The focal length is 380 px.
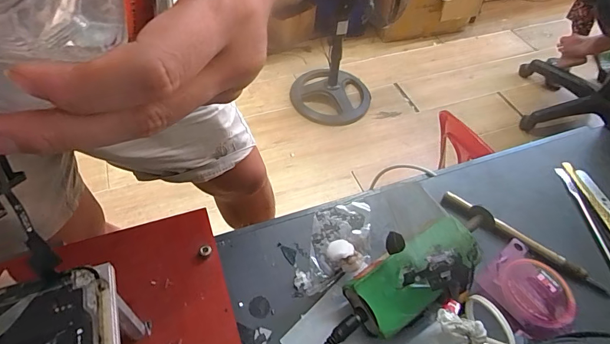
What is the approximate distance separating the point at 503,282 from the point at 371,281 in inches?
4.22

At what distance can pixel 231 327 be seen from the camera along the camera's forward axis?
0.19m

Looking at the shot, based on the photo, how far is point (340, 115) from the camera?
1.52 meters

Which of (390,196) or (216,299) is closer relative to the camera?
(216,299)

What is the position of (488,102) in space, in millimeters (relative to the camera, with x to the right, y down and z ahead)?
(784, -301, 1673)

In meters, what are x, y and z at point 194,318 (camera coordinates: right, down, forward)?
(-0.054, 0.071, 0.186)

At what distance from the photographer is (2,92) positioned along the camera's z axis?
35.2 cm

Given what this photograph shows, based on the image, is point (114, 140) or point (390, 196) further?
point (390, 196)

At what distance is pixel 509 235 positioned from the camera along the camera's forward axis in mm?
313

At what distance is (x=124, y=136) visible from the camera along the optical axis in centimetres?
14.6

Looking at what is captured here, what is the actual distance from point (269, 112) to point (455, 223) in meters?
1.28

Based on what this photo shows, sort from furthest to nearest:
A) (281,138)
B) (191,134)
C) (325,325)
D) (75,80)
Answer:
1. (281,138)
2. (191,134)
3. (325,325)
4. (75,80)

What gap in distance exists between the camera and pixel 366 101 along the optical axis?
1.57 metres

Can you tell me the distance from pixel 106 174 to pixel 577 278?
1.29 meters

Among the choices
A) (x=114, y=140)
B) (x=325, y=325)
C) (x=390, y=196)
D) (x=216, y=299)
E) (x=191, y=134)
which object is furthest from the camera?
(x=191, y=134)

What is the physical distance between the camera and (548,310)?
0.903ft

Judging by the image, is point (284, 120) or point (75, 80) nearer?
point (75, 80)

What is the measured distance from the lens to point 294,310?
27.4 centimetres

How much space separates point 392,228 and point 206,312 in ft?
0.58

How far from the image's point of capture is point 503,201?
0.34 metres

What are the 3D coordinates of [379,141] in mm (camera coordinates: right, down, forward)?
(282, -116, 1466)

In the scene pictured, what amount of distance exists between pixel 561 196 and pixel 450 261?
174mm

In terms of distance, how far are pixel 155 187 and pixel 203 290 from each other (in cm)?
113.6
